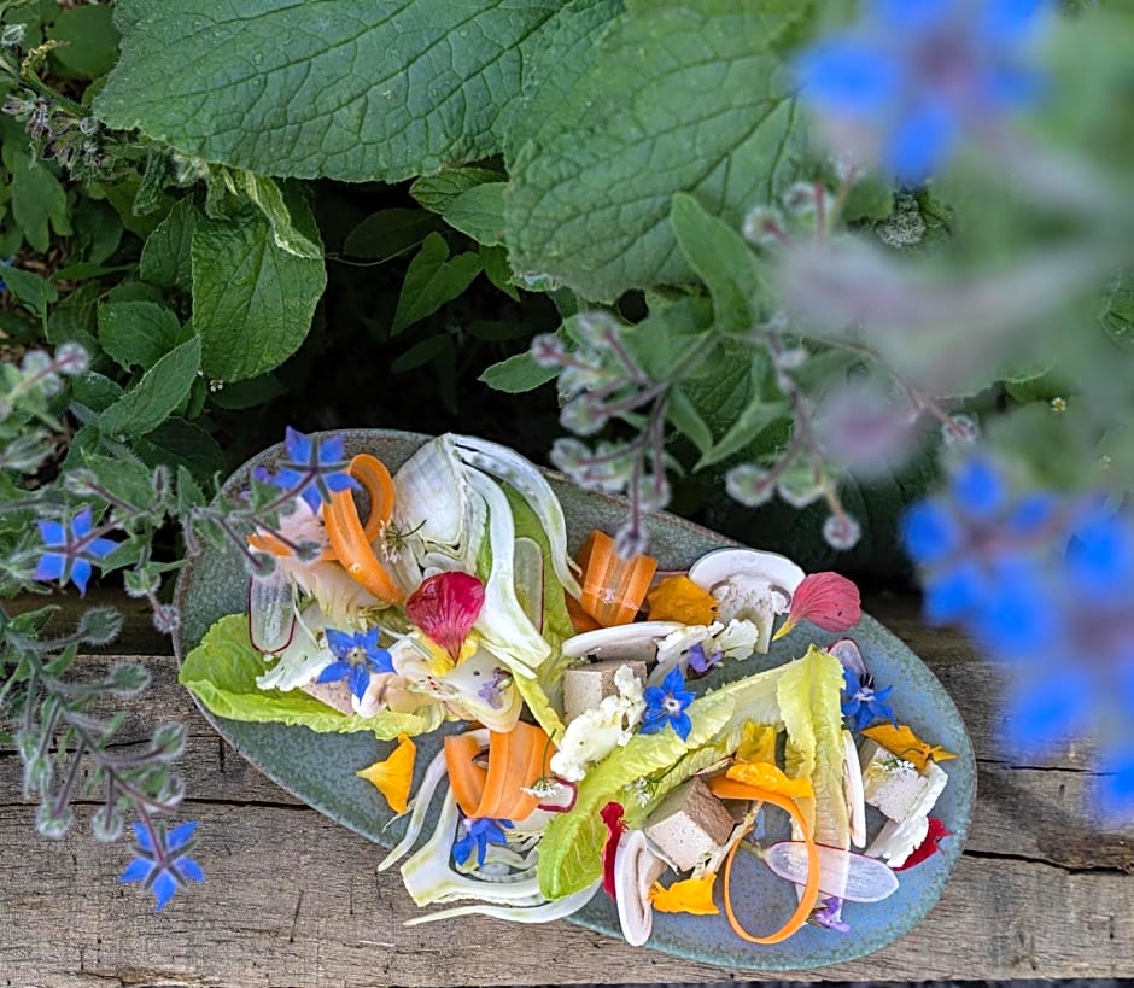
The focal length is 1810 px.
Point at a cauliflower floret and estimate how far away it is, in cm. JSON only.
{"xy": [600, 729], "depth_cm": 58.5}
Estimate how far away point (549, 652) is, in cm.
58.7
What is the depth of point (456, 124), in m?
0.587
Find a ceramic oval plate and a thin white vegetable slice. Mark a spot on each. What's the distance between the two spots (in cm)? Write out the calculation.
Ceramic oval plate: at (754, 882), depth ~ 63.2 cm
Thin white vegetable slice: at (516, 913), depth ~ 61.3 cm
Difference in the image plane ~ 8.3 cm
Depth difference = 63.2 - 61.3 = 1.9 cm
Straight-line distance = sqrt(difference in the image plane**2 + depth difference**2) = sqrt(8.3**2 + 1.9**2) = 8.5 cm
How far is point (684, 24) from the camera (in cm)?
49.6
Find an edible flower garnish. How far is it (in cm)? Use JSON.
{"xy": [611, 843], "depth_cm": 60.1}
